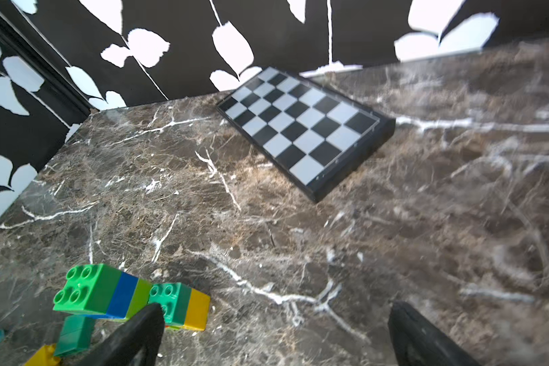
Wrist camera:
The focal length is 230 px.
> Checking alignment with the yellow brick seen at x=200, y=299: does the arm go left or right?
Left
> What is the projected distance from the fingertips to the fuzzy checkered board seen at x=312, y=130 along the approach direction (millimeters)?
Around 255 mm
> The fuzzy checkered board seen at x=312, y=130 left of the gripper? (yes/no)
No
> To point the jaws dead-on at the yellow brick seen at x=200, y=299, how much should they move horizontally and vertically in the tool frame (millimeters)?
78 mm to the left, 124 mm down
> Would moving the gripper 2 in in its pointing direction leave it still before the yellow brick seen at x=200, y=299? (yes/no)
Yes
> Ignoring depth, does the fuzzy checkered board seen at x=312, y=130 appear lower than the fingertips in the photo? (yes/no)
No
